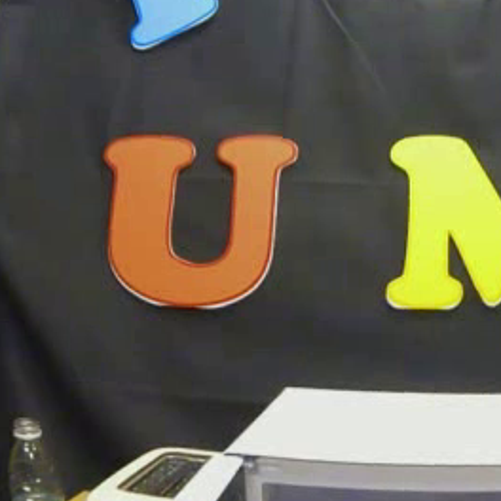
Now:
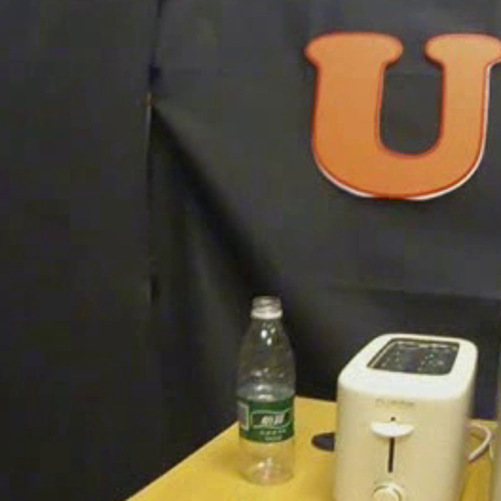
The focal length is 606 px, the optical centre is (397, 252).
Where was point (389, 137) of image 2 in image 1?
[181, 245]
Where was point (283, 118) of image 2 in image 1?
[83, 223]
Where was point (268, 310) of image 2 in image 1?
[29, 430]
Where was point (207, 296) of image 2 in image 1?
[21, 394]
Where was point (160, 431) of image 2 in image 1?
out of view
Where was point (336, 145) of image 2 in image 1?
[130, 252]
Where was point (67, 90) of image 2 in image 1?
out of view
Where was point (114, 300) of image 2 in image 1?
out of view
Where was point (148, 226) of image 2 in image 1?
out of view
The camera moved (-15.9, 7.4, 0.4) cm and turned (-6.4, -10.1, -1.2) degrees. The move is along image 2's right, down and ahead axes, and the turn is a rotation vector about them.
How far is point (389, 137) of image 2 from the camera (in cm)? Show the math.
Match in image 1: (181, 245)
Lens distortion: too large to triangulate
Estimated depth ~ 90.2 cm
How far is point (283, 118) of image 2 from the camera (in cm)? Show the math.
Match in image 1: (83, 223)
Lens distortion: too large to triangulate
Estimated depth ~ 90.9 cm
